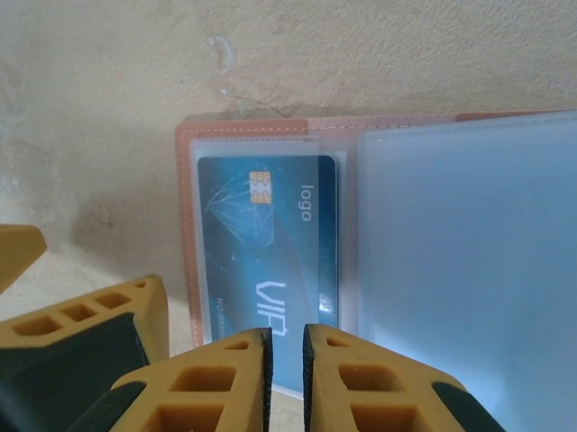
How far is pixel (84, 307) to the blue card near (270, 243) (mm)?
64 mm
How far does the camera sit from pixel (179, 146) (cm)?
14.7 cm
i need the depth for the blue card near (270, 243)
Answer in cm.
12.6 cm
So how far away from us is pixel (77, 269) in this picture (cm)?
20.0 cm
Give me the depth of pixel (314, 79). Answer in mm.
115 mm
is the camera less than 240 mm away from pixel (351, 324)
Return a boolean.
true
